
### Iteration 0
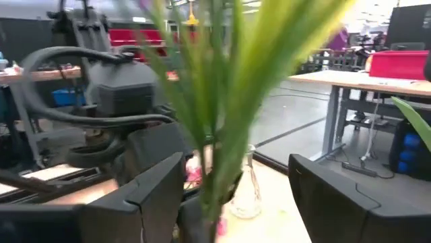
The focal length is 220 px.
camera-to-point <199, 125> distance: 9.7 centimetres
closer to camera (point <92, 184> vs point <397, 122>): point <92, 184>

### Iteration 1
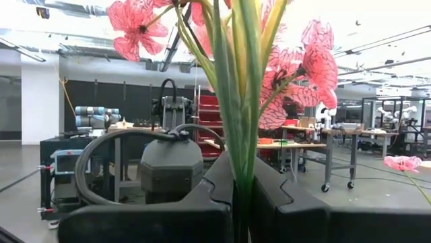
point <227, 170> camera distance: 8.2 centimetres
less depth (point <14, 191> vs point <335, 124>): point <14, 191>
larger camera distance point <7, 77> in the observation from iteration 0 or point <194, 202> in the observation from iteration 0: point <7, 77> in the observation from iteration 0
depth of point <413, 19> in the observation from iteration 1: 358.8 centimetres
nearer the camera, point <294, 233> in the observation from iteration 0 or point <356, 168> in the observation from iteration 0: point <294, 233> in the observation from iteration 0
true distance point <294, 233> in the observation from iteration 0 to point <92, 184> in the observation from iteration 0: 49.3 centimetres
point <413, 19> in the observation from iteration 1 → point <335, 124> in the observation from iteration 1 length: 224.3 centimetres
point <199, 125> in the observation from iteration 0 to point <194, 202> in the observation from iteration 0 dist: 12.3 centimetres
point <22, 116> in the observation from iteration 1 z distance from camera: 458.1 centimetres
